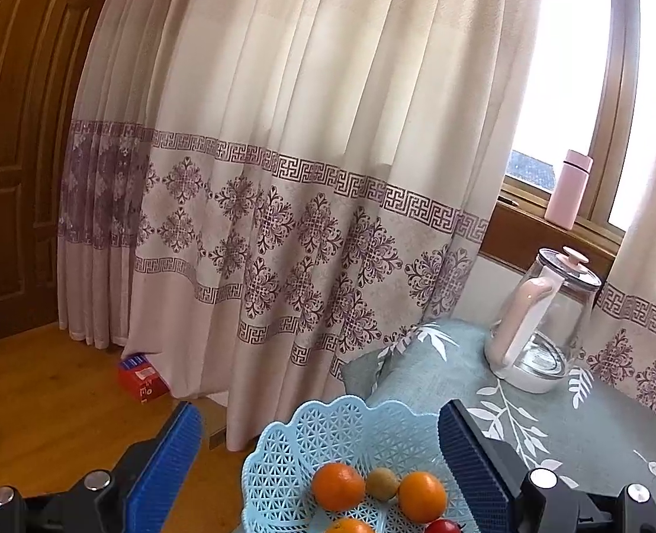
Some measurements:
[request] The surface at (x=278, y=360) or the surface at (x=482, y=319): which one is farther away from the camera?
[reply] the surface at (x=278, y=360)
[request] closest to cam between the surface at (x=296, y=237) and the surface at (x=122, y=131)?
[reply] the surface at (x=296, y=237)
[request] Depth reading at the surface at (x=244, y=36)? No need to be exact. Say it as you would aloud.
[reply] eight hundred sixty-two millimetres
[request] So is the surface at (x=33, y=166) further from the camera than 2000 millimetres, would you say?
[reply] no
[request] Would you say the surface at (x=437, y=215) lies more than 1500 millimetres from where the camera is?
[reply] no
[request] How far is the surface at (x=296, y=237) to the surface at (x=33, y=166)? No need to be exact. Say it as you would aloud.
[reply] one thousand two hundred four millimetres
[request] Straight-line distance, the surface at (x=278, y=360) to the surface at (x=122, y=131)? No need to be exact. Say it as you would aloud.
[reply] nine hundred thirty-three millimetres
